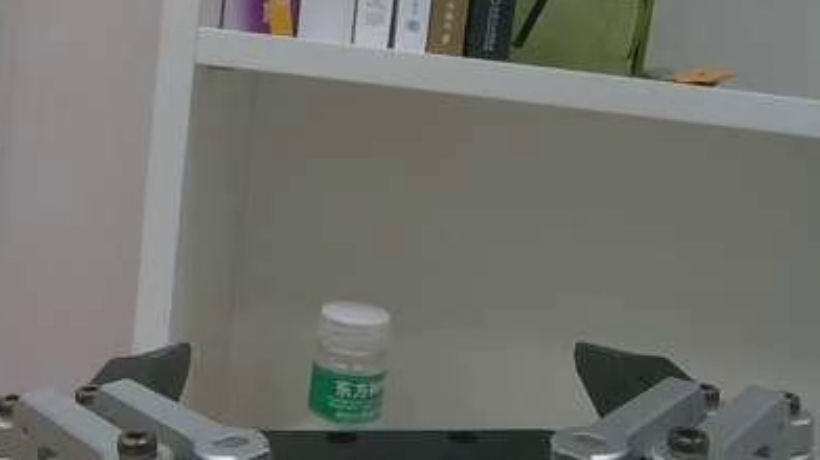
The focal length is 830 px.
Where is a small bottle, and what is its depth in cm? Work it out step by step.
Position in the image: (346, 369)
Edge pixels: (314, 361), (385, 368)
Size in pixels = √((385 - 314)² + (368 - 361)²) = 71 px
Real size ≈ 3.9 cm
Depth = focal length · real size / size in pixels = 830 · 3.9 / 71 = 45.6 cm
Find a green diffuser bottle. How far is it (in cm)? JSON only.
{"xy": [586, 24], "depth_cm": 50.9}
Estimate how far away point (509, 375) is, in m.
0.666
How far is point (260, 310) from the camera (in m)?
0.664
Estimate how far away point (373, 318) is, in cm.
44.5
